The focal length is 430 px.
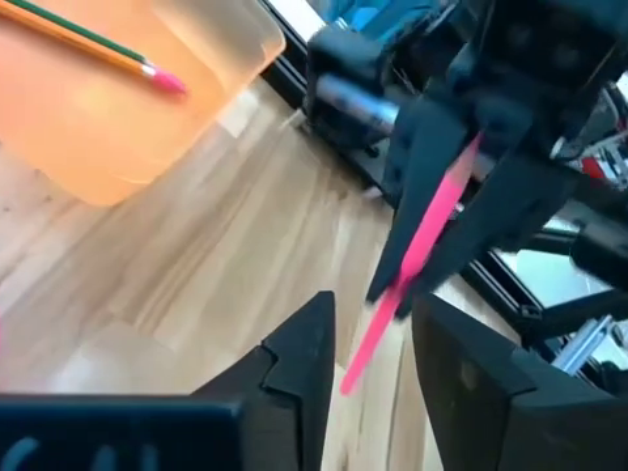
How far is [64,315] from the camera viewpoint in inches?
8.49

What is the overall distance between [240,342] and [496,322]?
37.4 centimetres

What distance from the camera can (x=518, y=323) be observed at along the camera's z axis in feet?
1.77

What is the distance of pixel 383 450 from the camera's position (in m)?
0.31

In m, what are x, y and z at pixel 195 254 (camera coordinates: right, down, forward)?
(-0.076, 0.012, 0.278)

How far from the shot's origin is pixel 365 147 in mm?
429

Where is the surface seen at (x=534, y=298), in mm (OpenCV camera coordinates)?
(301, 87, 556)

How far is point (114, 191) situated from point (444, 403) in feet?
0.77

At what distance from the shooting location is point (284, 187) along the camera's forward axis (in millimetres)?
360

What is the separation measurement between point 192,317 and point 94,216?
0.08 metres

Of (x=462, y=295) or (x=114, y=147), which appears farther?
(x=462, y=295)

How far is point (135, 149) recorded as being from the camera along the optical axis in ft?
0.92

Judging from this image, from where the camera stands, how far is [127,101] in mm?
290

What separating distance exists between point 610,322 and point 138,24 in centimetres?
57.6

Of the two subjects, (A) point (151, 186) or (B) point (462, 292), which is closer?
(A) point (151, 186)

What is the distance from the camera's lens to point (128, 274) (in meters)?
0.24

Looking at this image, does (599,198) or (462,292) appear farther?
(462,292)

